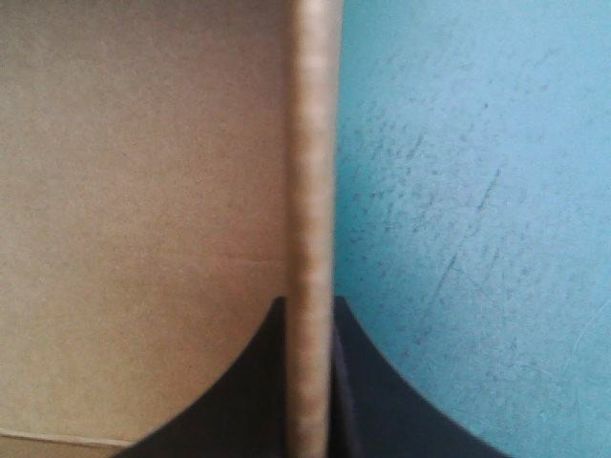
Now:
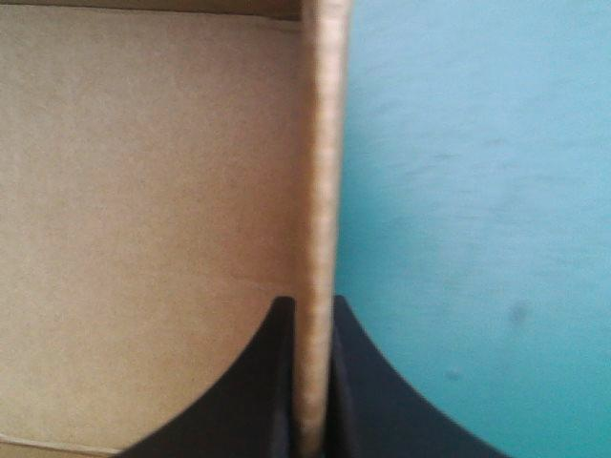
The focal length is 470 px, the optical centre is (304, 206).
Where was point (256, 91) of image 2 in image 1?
out of view
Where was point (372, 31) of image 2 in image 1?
out of view
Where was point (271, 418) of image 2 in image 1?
on the gripper
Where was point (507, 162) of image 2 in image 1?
out of view
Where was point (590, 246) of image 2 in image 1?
out of view
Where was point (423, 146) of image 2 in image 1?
out of view
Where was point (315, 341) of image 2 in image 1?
moved
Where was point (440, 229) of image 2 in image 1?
out of view
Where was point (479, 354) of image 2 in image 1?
out of view
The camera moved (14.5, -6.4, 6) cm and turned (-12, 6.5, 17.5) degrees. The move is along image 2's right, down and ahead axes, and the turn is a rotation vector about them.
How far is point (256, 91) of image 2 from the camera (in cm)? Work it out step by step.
Same point in image 1: out of view, so can't triangulate
Depth ≈ 16.2 cm
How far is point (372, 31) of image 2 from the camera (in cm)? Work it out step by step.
Same point in image 1: out of view, so can't triangulate
Depth ≈ 19.2 cm
